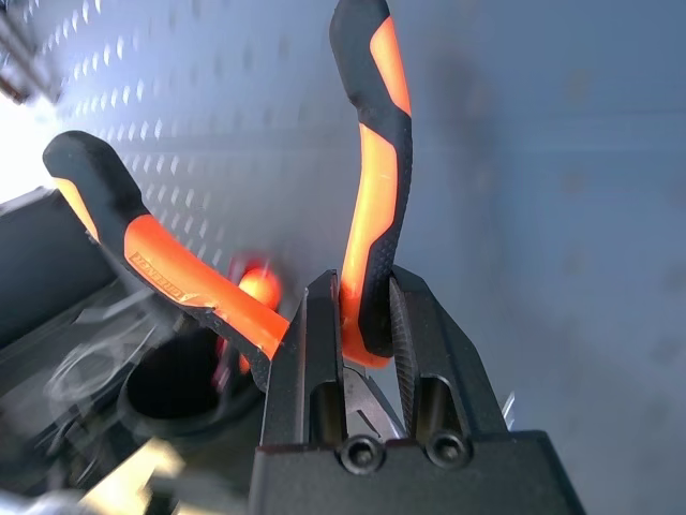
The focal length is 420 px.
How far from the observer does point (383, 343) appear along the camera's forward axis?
12.6cm

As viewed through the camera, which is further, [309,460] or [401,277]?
[401,277]

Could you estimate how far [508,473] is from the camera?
0.198ft

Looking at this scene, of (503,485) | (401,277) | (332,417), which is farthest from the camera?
(401,277)

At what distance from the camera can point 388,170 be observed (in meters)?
0.105

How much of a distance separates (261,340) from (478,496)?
0.233ft

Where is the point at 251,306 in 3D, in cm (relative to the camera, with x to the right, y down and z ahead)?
(-2.4, 1.4, 11.9)

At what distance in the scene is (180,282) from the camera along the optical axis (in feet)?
0.382

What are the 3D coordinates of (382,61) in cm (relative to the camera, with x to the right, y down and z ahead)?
(1.0, -4.5, 9.7)

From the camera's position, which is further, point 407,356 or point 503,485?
point 407,356

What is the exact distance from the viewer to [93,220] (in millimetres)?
118

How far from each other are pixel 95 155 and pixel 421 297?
9.6 cm

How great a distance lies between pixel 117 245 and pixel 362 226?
6.9 cm

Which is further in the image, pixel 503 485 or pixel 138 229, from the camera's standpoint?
pixel 138 229

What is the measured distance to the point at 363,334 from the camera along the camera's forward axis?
4.83 inches

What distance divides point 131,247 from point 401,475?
9.4cm

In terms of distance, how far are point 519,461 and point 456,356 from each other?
0.087 ft

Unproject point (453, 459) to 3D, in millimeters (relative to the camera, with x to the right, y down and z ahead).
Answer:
(17, 30, 62)

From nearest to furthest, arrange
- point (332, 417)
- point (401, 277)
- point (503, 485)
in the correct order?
point (503, 485) → point (332, 417) → point (401, 277)

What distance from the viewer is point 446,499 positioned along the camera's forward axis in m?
0.057

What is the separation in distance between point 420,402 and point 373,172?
56 mm

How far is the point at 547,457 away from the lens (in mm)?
62

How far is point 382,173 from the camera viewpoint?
106mm
